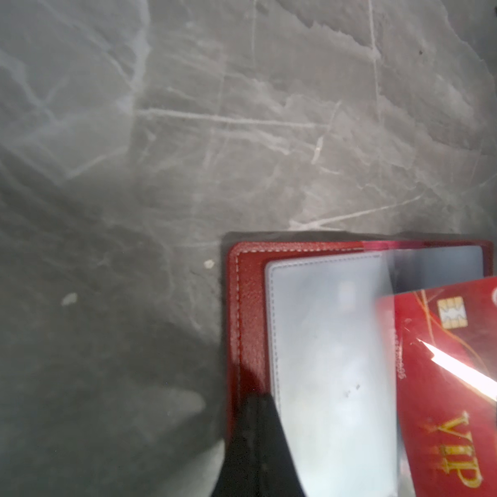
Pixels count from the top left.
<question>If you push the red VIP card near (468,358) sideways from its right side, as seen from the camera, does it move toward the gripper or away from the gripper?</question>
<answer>toward the gripper</answer>
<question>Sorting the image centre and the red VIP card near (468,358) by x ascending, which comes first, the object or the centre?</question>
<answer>the centre</answer>
